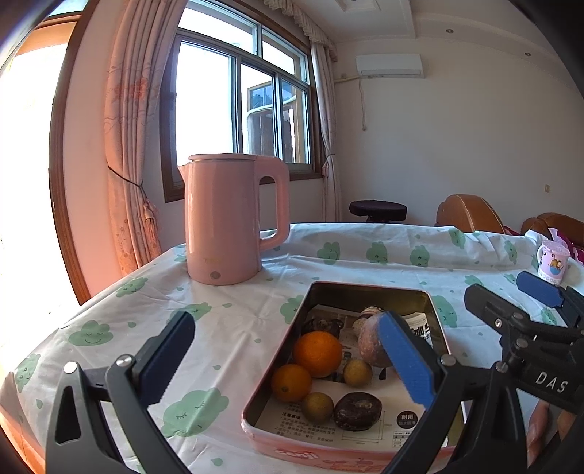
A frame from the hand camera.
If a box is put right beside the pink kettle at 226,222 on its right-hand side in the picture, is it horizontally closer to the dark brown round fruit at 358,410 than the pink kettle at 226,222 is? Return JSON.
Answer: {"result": "yes"}
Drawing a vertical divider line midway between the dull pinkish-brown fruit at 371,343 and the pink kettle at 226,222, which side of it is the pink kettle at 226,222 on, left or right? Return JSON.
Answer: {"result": "left"}
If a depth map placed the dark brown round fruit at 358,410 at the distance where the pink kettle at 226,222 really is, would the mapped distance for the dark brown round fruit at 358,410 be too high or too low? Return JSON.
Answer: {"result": "too high"}
